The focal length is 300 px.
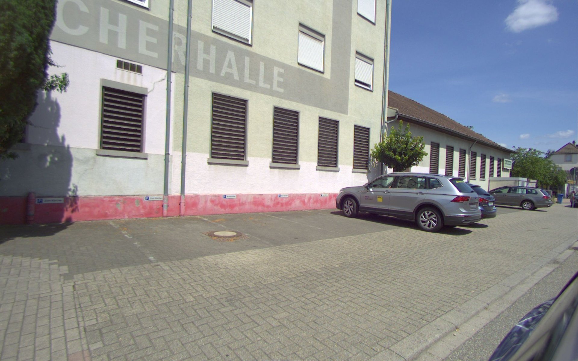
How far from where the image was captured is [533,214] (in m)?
16.0

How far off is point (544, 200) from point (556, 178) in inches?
1185

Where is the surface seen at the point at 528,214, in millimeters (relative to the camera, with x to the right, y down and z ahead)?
(13096, 1912, 16099)

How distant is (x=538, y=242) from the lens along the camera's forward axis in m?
8.09

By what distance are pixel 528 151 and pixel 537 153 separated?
756 centimetres

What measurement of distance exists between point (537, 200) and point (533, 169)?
72.2ft

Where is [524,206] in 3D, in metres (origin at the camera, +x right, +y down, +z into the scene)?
(17.58, 2.05, 21.91)

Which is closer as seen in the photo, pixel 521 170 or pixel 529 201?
pixel 529 201

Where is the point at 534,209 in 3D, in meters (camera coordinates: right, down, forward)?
(16.09, 2.04, 19.26)

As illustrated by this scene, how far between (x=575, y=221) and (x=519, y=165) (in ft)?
98.1

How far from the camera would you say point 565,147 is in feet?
214

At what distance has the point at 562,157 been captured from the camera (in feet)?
214

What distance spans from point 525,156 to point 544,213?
84.1ft

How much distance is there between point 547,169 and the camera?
34992 mm

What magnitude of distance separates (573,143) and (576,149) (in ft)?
5.88

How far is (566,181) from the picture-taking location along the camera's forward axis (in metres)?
40.5

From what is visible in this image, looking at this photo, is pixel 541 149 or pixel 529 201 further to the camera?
pixel 541 149

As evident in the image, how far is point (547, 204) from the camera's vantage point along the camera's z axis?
1854 cm

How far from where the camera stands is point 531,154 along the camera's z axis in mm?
36557

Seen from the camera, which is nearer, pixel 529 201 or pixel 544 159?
pixel 529 201

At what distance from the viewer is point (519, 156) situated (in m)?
36.6
